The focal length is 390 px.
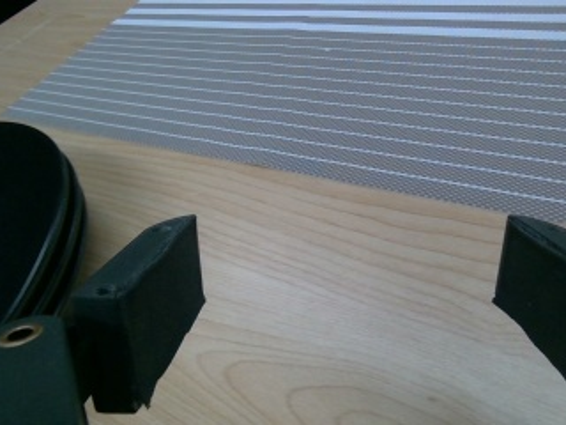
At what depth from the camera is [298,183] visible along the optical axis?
22.1cm

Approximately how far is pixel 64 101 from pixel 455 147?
0.319 meters

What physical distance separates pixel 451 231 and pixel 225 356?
119mm

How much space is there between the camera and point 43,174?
20.8cm

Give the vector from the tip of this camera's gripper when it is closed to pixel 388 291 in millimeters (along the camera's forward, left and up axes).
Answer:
(57, -28, -29)

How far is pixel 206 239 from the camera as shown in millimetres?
213

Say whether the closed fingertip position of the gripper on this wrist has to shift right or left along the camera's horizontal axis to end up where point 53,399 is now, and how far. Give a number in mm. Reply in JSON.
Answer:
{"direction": "left", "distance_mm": 48}

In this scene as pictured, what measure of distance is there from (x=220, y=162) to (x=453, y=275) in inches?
6.09

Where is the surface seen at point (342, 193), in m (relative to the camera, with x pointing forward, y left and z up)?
(0.208, -0.033, 0.010)

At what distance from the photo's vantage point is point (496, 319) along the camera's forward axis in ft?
0.488

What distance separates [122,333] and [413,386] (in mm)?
117

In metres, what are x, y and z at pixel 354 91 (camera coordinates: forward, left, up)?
(0.258, -0.049, 0.082)

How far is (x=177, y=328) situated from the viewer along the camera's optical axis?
0.086m

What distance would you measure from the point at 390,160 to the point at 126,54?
28.8 centimetres

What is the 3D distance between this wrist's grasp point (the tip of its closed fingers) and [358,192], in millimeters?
98

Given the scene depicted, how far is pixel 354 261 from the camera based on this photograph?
0.595ft

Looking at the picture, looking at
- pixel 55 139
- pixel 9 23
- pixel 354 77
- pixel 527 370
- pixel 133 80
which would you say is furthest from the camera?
pixel 9 23

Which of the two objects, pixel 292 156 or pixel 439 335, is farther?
pixel 292 156

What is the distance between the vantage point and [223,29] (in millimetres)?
360

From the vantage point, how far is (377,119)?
23.6cm

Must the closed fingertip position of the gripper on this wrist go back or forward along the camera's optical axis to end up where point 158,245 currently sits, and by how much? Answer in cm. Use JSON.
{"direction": "back", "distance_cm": 2.8}

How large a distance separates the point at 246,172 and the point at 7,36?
422 millimetres

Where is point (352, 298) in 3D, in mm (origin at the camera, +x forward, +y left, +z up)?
(171, -32, -38)

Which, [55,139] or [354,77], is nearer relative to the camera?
[354,77]

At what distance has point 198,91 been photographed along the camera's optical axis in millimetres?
303

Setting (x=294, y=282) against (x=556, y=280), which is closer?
(x=556, y=280)

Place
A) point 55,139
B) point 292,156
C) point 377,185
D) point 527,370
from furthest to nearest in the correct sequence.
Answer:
1. point 55,139
2. point 292,156
3. point 377,185
4. point 527,370
